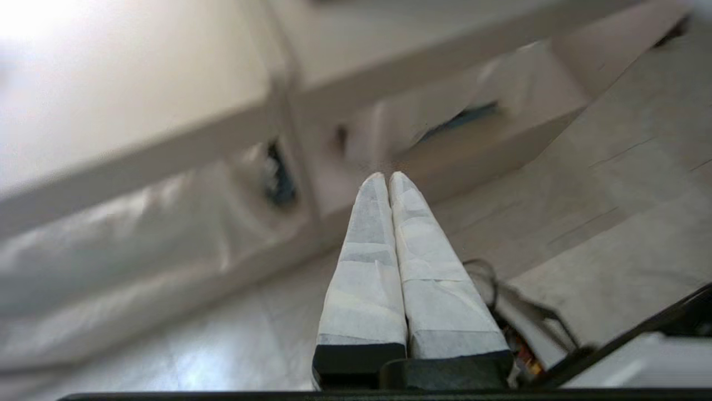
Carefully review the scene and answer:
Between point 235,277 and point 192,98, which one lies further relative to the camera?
point 235,277

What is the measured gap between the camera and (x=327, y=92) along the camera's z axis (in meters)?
0.445

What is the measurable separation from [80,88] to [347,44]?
0.323 m

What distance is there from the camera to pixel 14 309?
68.2 cm

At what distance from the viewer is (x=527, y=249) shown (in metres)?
1.323

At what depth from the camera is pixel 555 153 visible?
1.464m

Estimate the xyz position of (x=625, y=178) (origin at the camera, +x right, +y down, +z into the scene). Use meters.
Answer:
(1.074, -0.106, 1.440)

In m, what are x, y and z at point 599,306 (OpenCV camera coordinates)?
(0.856, 0.358, 1.272)

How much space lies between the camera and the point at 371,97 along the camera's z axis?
47.1 centimetres

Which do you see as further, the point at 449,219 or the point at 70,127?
the point at 449,219

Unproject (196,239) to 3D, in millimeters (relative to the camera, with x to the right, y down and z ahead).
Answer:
(-333, 71, 741)

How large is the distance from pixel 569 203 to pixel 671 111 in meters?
0.686

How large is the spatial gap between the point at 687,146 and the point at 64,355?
2226mm

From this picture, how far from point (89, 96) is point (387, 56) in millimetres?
357

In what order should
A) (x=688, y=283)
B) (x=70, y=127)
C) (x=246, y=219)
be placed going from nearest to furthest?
(x=70, y=127) → (x=246, y=219) → (x=688, y=283)

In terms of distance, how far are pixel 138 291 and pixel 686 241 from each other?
1823 millimetres

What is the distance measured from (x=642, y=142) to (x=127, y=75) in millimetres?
1824

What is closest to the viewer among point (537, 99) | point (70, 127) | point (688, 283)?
point (70, 127)

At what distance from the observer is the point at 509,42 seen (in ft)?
1.640

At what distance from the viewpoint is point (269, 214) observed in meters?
0.798

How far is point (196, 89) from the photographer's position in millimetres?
424

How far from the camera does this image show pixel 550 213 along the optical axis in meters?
1.372
